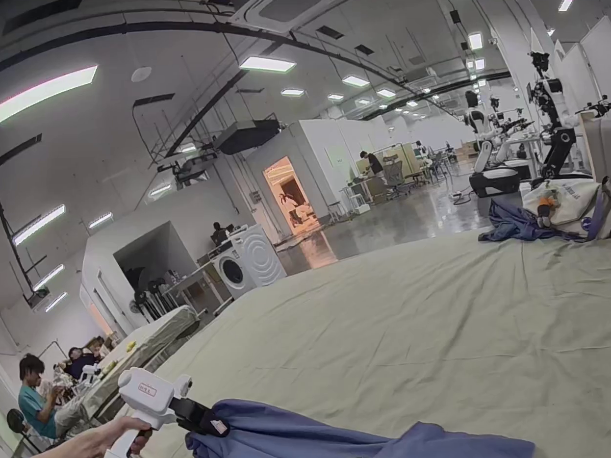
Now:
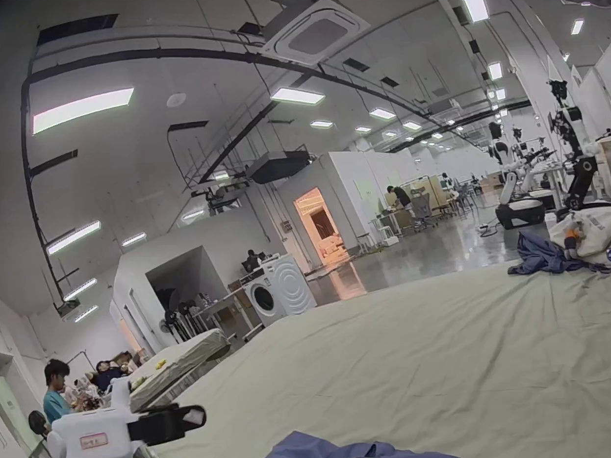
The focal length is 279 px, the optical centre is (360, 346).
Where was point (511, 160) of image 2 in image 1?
[487, 129]
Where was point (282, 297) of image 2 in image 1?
[251, 269]
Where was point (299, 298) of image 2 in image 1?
[269, 270]
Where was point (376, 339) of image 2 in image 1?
[342, 308]
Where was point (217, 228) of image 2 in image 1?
[185, 202]
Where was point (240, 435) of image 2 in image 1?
hidden
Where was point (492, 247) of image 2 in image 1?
[465, 215]
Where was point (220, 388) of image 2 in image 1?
[189, 365]
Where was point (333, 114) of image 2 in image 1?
[304, 81]
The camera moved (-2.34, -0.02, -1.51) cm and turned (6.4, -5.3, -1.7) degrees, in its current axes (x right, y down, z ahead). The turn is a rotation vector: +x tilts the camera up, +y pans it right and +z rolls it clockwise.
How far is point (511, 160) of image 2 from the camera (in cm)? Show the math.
In image 1: (487, 129)
Lens distortion: too large to triangulate
Estimated depth ≈ 291.7 cm
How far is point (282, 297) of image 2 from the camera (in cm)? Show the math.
In image 1: (251, 269)
Lens distortion: too large to triangulate
Estimated depth ≈ 336.9 cm
